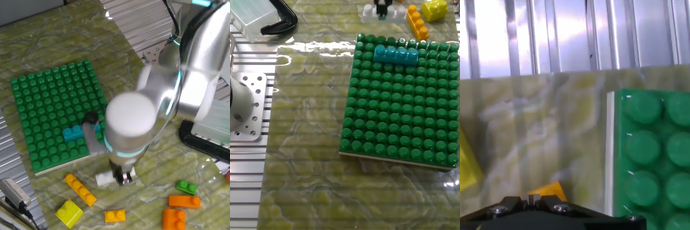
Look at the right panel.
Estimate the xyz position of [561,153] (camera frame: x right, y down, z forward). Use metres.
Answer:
(-0.013, 0.037, 0.316)

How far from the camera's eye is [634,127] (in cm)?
27.3

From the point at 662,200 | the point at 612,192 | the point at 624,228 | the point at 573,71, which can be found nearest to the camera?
the point at 624,228

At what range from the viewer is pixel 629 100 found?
269 mm

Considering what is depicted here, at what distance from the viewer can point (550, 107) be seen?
317 mm

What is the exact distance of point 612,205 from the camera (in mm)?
297

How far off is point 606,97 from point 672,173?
95mm

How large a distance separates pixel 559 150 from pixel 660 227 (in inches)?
4.28

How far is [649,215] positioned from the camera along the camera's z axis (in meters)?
0.263

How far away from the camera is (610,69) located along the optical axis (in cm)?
32.8

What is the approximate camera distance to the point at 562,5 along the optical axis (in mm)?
327

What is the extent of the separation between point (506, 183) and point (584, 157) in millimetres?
78

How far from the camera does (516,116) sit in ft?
1.025

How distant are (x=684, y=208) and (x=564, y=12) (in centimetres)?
20.7

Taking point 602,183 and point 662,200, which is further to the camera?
point 602,183

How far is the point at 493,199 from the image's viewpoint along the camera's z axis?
12.02 inches

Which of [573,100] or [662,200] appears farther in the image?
[573,100]

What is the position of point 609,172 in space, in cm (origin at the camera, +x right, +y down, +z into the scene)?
(3.1, 5.3, 31.0)

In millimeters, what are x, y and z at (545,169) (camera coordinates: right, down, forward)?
(-28, 53, 314)

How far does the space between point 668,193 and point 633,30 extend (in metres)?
0.162

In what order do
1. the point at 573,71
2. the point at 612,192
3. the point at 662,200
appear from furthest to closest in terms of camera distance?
the point at 573,71
the point at 612,192
the point at 662,200

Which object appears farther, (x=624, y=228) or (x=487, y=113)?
(x=487, y=113)

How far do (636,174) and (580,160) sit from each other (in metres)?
0.069
